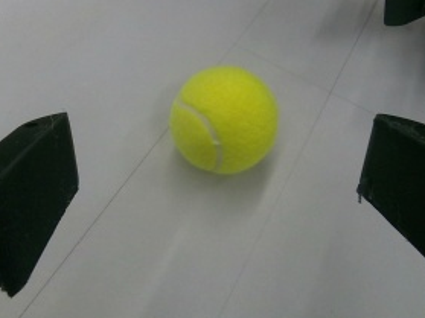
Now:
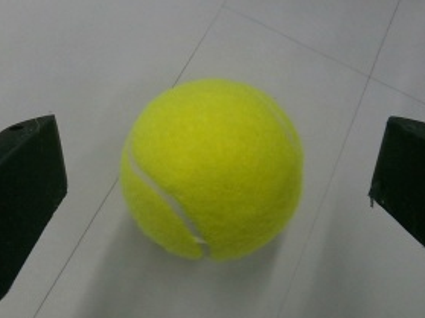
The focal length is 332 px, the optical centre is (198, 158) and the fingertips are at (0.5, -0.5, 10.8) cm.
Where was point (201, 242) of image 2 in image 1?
[217, 144]
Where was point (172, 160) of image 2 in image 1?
[205, 95]
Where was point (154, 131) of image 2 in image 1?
[194, 84]
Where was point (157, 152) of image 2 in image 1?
[196, 93]
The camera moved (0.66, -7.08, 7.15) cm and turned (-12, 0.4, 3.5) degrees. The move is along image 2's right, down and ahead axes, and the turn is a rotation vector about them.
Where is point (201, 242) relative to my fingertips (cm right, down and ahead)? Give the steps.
Match in image 1: (217, 144)
Lens distortion: small
With the camera's turn undone = (217, 144) rotated by (12, -0.4, -3.5) degrees = (212, 72)
Disparity in y = 72 - 242 = -170 px
Pixels from centre = 72 - 158 = -86 px
Depth = (focal length * move down - pixels from centre * move ahead) / disparity = (332 * (-7.08) - (-86) * 7.15) / (-170) = (-2350.56 - (-614.9)) / (-170) = -1735.66 / (-170) = 10.2 cm
Right of the camera = (x - centre x) * depth / focal length = (201 - 198) * 10.2 / 332 = 0.1 cm
Down from the camera = (y - centre y) * depth / focal length = (242 - 158) * 10.2 / 332 = 2.6 cm
From the fingertips = (right, down, depth) - fingertips = (0.1, 2.6, 10.2) - (0.5, -0.5, 10.8) = (-0.4, 3.1, -0.6) cm
Would the fingertips close on that exact spot? no
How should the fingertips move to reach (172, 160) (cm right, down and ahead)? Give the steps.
Match in image 1: (205, 95)
Lens distortion: small
With the camera's turn undone = (205, 95) rotated by (12, -0.4, -3.5) degrees = (197, 19)
Disparity in y = 19 - 160 = -141 px
Pixels from centre = 19 - 158 = -139 px
Depth = (focal length * move down - pixels from centre * move ahead) / disparity = (332 * (-7.08) - (-139) * 7.15) / (-141) = (-2350.56 - (-993.85)) / (-141) = -1356.71 / (-141) = 9.6 cm
Right of the camera = (x - centre x) * depth / focal length = (172 - 198) * 9.6 / 332 = -0.8 cm
Down from the camera = (y - centre y) * depth / focal length = (160 - 158) * 9.6 / 332 = 0.1 cm
From the fingertips = (right, down, depth) - fingertips = (-0.8, 0.1, 9.6) - (0.5, -0.5, 10.8) = (-1.3, 0.6, -1.2) cm
Would the fingertips close on that exact spot? yes
